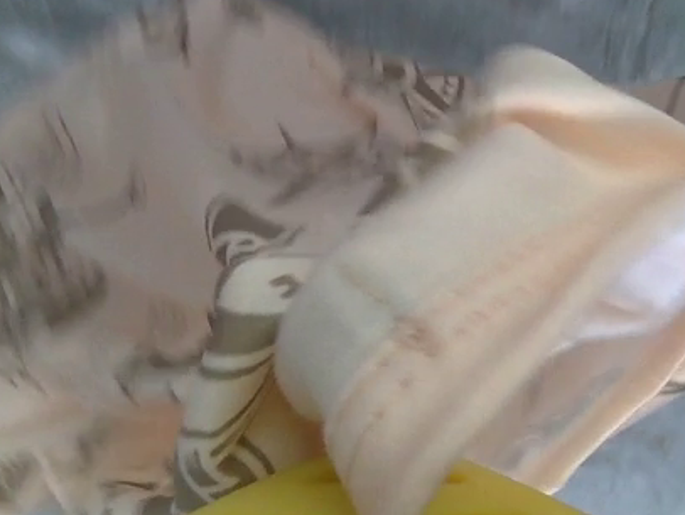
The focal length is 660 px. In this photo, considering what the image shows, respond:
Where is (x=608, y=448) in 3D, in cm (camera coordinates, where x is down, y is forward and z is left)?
(10.8, 37.2, -15.1)

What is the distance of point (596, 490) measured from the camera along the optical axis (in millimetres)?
368

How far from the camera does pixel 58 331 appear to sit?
0.31 metres

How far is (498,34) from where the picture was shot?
38.0cm

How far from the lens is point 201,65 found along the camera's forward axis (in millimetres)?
340

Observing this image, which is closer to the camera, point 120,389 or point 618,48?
point 120,389

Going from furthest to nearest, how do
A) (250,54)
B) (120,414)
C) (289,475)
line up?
1. (250,54)
2. (120,414)
3. (289,475)

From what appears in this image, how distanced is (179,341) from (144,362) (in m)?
0.02

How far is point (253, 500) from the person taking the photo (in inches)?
2.93

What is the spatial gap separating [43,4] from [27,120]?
0.199ft

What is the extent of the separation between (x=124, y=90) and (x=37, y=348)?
0.13 meters

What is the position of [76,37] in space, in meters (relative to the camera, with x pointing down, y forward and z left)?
(-0.109, 0.329, 0.132)

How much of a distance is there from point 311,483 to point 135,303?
255mm

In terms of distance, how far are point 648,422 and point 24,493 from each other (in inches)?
12.91

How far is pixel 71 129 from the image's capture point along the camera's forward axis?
323mm

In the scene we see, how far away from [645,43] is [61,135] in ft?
1.13

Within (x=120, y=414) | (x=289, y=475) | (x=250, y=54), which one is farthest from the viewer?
(x=250, y=54)

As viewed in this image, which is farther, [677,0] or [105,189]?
[677,0]

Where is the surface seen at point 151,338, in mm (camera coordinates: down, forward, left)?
(37, 313, 89)

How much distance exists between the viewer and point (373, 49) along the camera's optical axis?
363 millimetres

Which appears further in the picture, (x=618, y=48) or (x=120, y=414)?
(x=618, y=48)

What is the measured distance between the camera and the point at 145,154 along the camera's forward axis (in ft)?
1.07

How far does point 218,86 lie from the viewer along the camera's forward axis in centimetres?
33.9
